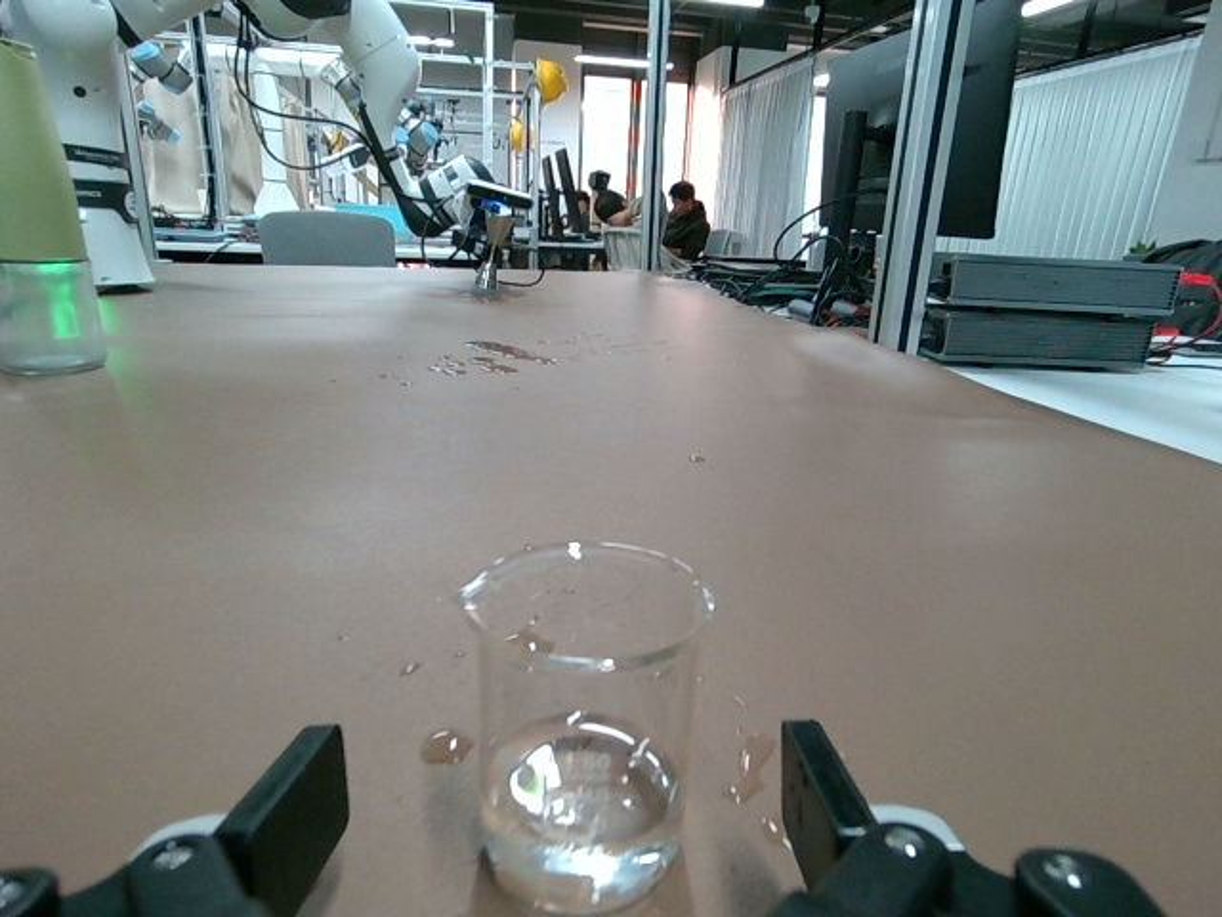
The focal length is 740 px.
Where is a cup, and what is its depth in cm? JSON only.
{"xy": [587, 629], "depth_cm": 25.4}
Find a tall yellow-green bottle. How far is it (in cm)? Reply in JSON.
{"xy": [48, 300], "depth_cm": 55.5}
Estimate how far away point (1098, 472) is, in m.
0.441
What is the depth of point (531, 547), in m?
0.312
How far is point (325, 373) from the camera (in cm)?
61.1
